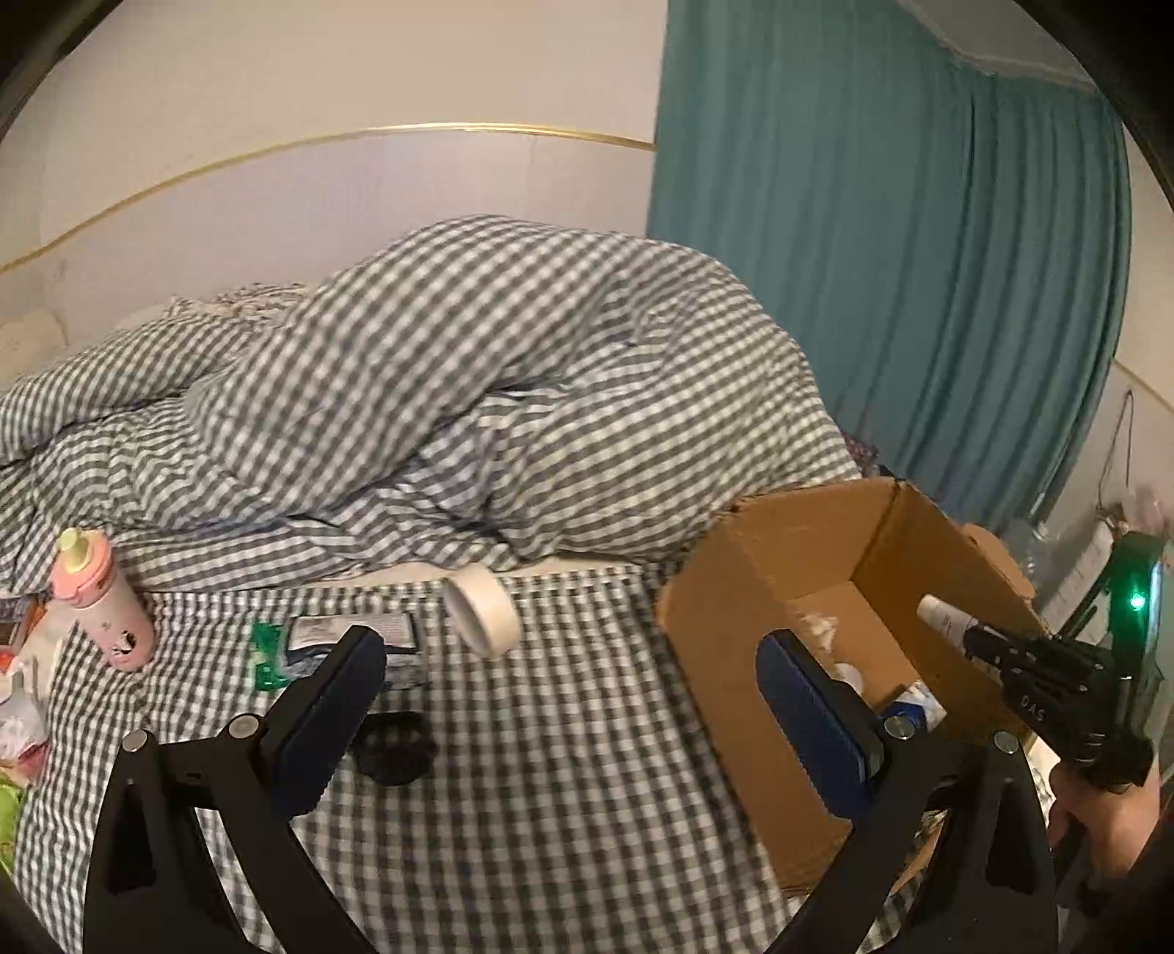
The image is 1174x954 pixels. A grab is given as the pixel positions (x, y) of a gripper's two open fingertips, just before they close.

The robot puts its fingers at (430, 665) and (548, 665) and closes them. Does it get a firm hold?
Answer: No

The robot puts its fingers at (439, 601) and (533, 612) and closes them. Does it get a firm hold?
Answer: Yes

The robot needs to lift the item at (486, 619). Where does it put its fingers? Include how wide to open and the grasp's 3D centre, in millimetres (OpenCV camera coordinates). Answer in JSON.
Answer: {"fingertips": [[451, 631], [517, 594]], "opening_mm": 67, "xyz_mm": [-69, 90, 361]}

